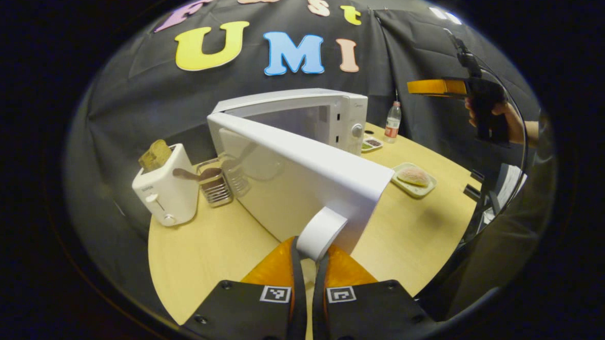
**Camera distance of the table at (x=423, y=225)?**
It's roughly 12.7in from the lens.

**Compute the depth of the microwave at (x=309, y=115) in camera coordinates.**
The depth is 21.2in.

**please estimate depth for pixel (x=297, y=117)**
Around 21.0in.

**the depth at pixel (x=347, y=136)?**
About 19.2in from the camera.

